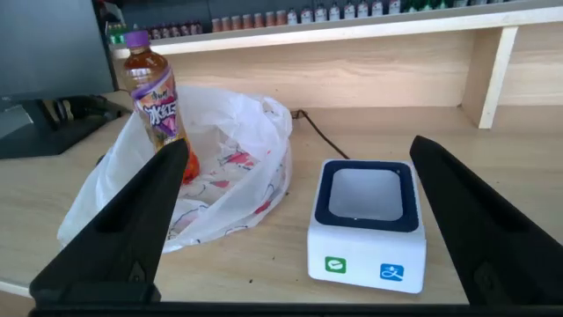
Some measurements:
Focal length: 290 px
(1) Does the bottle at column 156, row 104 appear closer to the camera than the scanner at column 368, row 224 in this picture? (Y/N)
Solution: N
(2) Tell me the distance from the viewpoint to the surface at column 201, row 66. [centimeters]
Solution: 69.6 centimeters
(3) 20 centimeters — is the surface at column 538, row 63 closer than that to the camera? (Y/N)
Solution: N
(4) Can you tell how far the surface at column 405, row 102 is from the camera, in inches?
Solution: 23.9 inches
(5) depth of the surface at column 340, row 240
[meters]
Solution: 0.254 meters
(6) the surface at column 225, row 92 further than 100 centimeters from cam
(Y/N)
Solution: N
